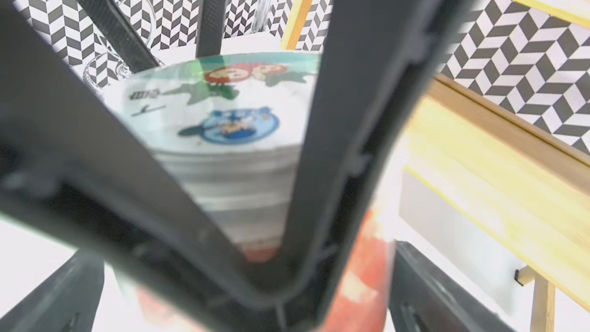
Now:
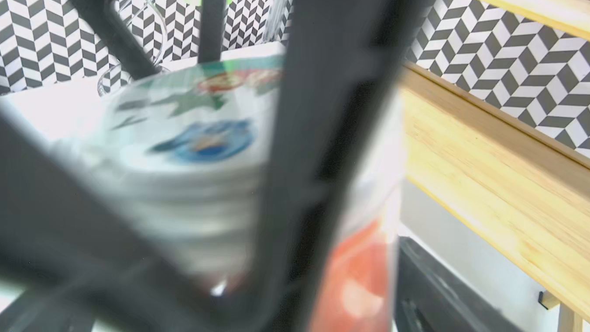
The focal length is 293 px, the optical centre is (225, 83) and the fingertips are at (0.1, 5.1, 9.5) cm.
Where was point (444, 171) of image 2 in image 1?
[432, 154]
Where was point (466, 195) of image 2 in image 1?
[453, 176]
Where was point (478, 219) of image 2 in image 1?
[465, 199]
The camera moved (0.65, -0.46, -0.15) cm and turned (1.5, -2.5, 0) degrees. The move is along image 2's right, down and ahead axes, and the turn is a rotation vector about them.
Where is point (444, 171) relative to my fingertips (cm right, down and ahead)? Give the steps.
In image 1: (432, 154)
Lens distortion: small
Corrected for the turn = (432, 154) rotated by (-1.5, 2.5, 0) degrees = (453, 165)
Shift in x = 453 - 444 = 9 px, too small to triangulate
Depth ≈ 25.7 cm
Right of the camera ≈ 19.1 cm
Down from the camera ≈ 7.1 cm
Offset = (right, down, depth) - fingertips = (19.1, 7.1, 25.7) - (0.1, 5.1, 9.5) = (19.0, 2.0, 16.2) cm
Between the fingers? no
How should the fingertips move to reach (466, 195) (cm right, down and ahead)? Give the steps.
In image 1: (453, 176)
Lens distortion: small
Corrected for the turn = (453, 176) rotated by (-1.5, 2.5, 0) degrees = (476, 188)
Shift in x = 476 - 466 = 10 px
Pixels from centre = 476 - 225 = 251 px
Depth = (focal length * move right - pixels from centre * move ahead) / shift = (293 * 0.65 - 251 * (-0.15)) / 10 = (190.45 - (-37.65)) / 10 = 228.1 / 10 = 22.8 cm
Right of the camera ≈ 18.7 cm
Down from the camera ≈ 8.1 cm
Offset = (right, down, depth) - fingertips = (18.7, 8.1, 22.8) - (0.1, 5.1, 9.5) = (18.6, 3.0, 13.3) cm
Between the fingers? no
